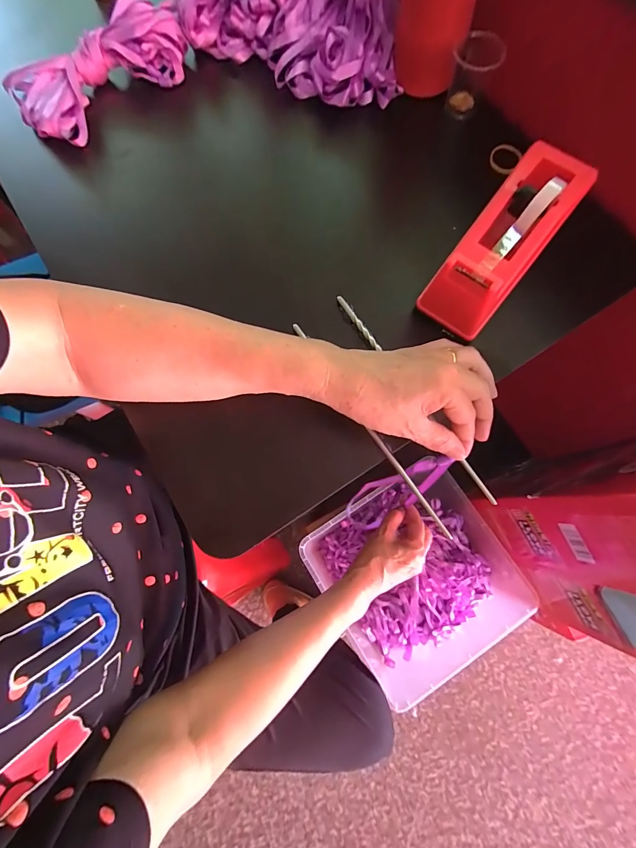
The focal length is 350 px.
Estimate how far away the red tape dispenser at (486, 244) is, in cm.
29.4
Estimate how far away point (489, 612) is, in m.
0.584
